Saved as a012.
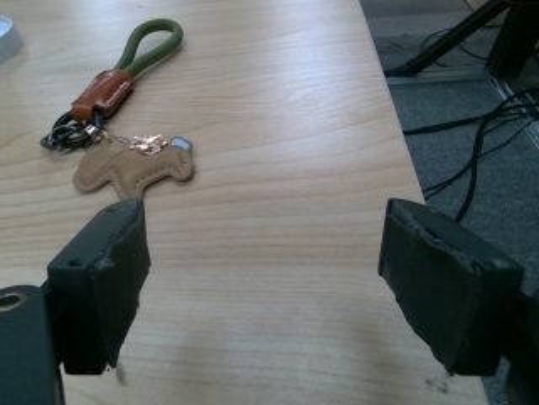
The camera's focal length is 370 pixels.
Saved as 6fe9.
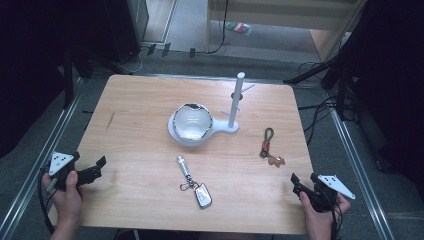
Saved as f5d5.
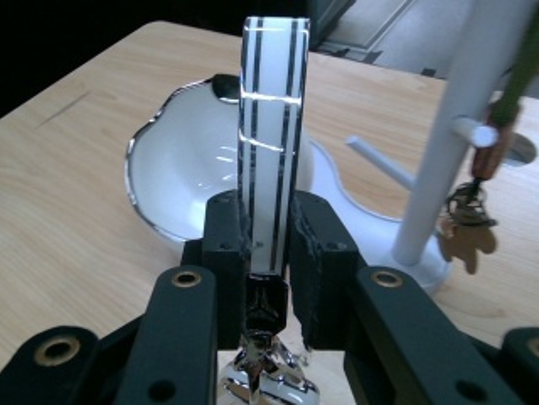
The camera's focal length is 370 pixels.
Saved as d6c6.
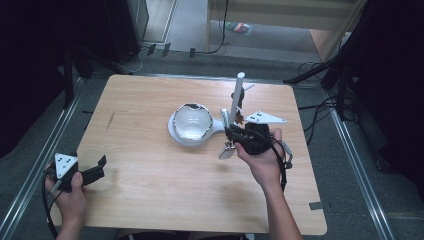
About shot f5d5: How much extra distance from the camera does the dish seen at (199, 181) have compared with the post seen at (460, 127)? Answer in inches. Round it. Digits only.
6
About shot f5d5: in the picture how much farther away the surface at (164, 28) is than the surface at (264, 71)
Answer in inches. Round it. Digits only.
20
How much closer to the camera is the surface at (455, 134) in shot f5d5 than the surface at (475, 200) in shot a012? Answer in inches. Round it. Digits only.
31
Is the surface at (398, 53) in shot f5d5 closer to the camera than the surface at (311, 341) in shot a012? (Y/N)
N.
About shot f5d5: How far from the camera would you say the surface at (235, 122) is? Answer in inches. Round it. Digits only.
11
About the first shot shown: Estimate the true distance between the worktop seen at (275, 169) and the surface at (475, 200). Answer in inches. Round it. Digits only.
37
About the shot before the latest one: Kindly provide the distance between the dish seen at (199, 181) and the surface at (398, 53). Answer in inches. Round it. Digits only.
62
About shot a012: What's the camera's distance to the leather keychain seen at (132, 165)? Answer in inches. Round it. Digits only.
6
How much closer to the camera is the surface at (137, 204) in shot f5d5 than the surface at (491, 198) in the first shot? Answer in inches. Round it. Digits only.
28
